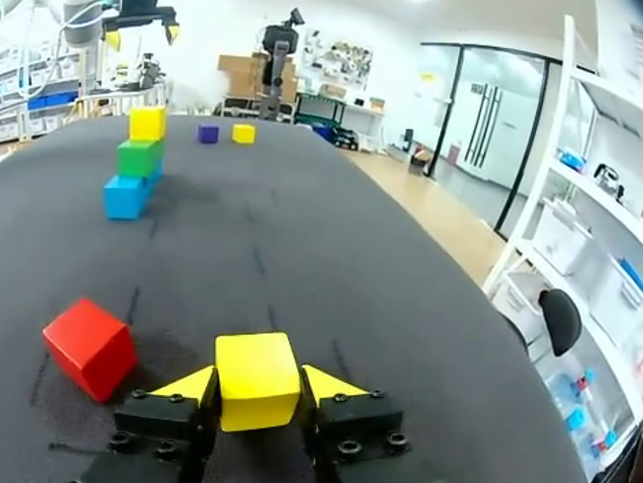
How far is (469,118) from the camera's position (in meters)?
3.636

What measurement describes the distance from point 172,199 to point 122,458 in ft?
0.847

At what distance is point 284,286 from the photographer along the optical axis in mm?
192

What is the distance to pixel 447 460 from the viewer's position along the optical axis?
0.353ft

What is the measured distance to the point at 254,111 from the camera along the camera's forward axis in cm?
346.4

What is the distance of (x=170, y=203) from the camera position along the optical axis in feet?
0.820

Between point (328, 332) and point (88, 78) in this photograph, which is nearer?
point (328, 332)

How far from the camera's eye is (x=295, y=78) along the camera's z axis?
3.662 meters

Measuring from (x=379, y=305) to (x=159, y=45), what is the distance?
184.26 inches

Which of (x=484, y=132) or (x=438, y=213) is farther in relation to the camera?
(x=484, y=132)

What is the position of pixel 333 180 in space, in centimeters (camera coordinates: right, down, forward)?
(1.9, -8.8, 41.2)

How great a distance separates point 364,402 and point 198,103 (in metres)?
4.574

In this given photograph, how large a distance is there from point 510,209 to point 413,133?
2.412m

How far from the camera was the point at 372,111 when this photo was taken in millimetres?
4521

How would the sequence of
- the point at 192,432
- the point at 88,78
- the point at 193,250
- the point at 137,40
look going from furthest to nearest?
1. the point at 137,40
2. the point at 88,78
3. the point at 193,250
4. the point at 192,432

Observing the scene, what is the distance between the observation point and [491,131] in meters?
3.295

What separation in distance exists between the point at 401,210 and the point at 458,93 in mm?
4563

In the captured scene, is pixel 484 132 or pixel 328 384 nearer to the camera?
pixel 328 384

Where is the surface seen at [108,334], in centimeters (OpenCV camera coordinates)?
(-8.5, 3.7, 9.0)

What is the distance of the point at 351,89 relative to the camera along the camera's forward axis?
173.07 inches

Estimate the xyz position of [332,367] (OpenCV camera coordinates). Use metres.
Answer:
(0.008, 0.067, 0.146)

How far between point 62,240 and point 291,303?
0.191 m

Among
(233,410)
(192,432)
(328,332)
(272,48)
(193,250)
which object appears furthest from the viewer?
(272,48)
